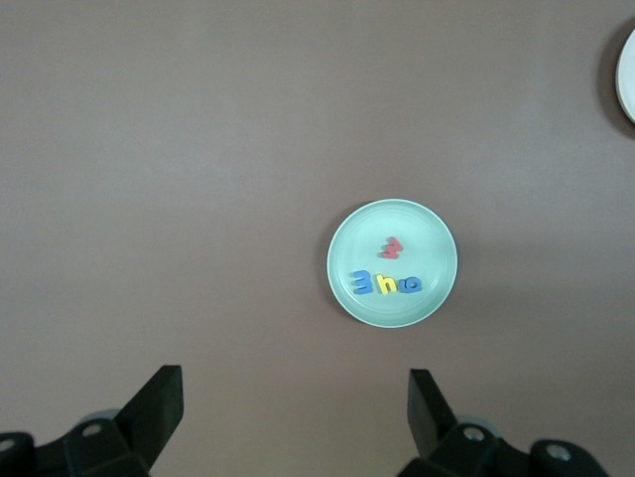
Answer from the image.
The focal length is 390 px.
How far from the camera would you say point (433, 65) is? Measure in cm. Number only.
57.8
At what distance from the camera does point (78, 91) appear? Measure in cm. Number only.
57.0
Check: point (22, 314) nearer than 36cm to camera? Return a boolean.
False
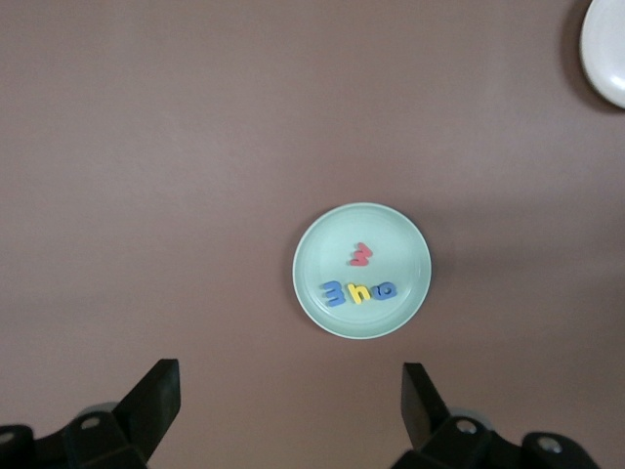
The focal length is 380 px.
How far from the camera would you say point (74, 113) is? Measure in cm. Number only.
51.7
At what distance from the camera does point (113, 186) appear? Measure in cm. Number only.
53.3
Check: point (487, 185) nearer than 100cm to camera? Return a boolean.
True
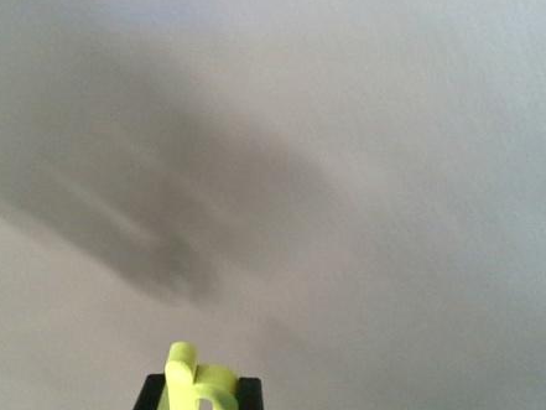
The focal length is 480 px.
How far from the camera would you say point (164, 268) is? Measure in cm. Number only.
19.0
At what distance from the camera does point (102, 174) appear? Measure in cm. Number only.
17.0
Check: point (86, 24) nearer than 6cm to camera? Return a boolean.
False
